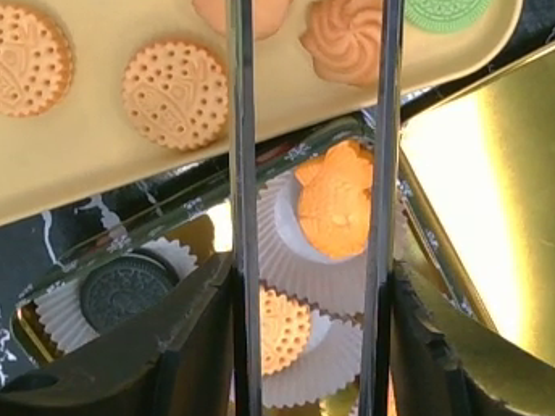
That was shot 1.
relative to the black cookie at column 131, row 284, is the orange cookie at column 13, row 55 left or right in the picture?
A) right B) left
B)
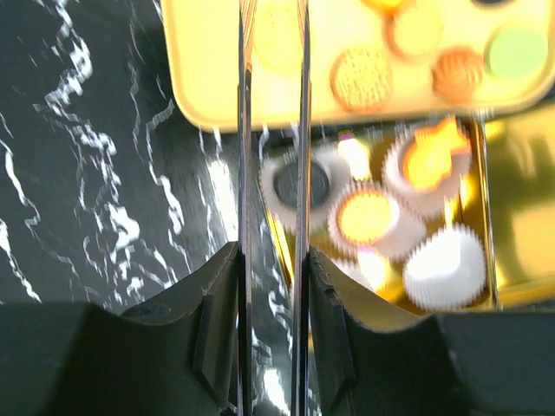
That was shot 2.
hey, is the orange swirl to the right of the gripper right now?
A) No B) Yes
B)
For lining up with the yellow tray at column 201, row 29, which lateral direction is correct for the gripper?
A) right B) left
B)
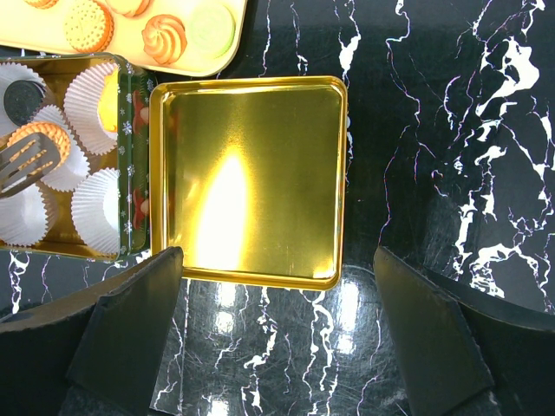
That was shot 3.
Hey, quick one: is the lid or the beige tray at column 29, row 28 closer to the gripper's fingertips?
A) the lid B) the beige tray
A)
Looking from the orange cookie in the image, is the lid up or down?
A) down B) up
A)
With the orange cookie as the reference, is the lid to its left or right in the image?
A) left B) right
B)
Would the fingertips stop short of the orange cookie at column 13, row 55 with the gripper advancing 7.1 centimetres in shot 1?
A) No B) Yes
B)
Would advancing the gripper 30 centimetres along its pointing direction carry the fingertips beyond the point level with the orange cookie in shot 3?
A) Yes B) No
A)
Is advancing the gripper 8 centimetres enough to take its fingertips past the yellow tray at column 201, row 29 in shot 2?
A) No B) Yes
A)
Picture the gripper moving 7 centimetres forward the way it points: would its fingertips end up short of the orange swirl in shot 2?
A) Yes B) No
A)
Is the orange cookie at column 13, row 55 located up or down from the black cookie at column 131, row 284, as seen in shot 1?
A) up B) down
A)
